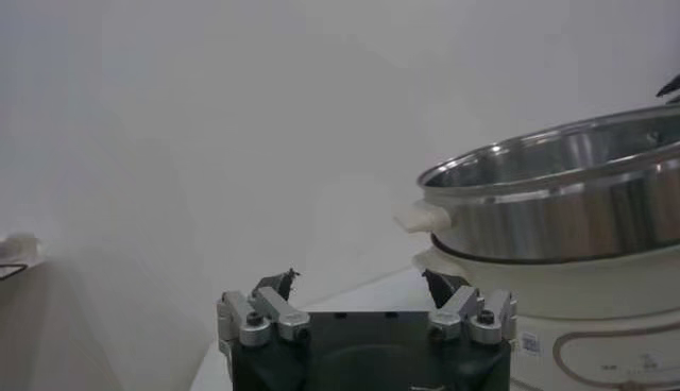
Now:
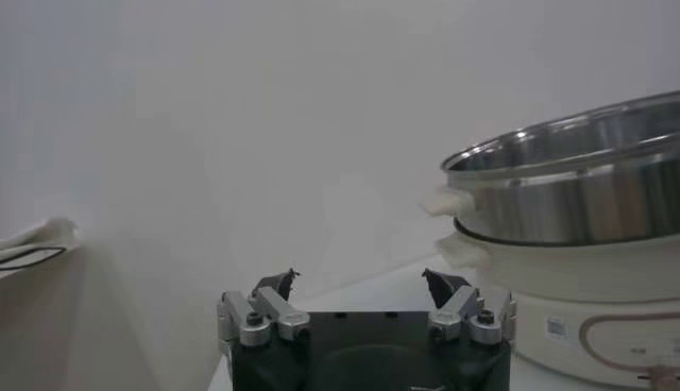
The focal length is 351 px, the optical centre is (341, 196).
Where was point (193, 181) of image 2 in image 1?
[167, 192]
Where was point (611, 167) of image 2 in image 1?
[582, 186]
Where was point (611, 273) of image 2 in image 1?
[583, 291]
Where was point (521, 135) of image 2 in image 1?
[496, 149]
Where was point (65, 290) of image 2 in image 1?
[25, 308]
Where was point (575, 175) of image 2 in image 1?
[547, 194]
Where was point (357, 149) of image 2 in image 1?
[336, 161]
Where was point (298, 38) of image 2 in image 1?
[276, 49]
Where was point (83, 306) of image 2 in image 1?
[45, 325]
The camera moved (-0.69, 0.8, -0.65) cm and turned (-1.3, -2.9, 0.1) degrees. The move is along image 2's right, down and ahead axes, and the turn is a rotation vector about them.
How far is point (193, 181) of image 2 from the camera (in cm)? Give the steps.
In image 1: (167, 192)
Lens distortion: small
Without the rotation = (167, 192) rotated by (1.3, 2.9, -0.1) degrees = (189, 184)
Parallax in x = 189 - 193 = -4 px, too small to triangulate
Estimated depth ~ 62.9 cm
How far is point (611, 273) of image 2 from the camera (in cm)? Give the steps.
In image 1: (583, 291)
Lens distortion: small
Without the rotation = (583, 291) rotated by (1.3, 2.9, -0.1) degrees = (609, 285)
Parallax in y = 285 - 273 = 12 px
Pixels from centre = 285 - 196 = 89 px
Depth = (focal length * move down - pixels from centre * move ahead) / parallax = (351 * 0.8 - 89 * (-0.65)) / 12 = (280.8 - (-57.85)) / 12 = 338.65 / 12 = 28.2 cm
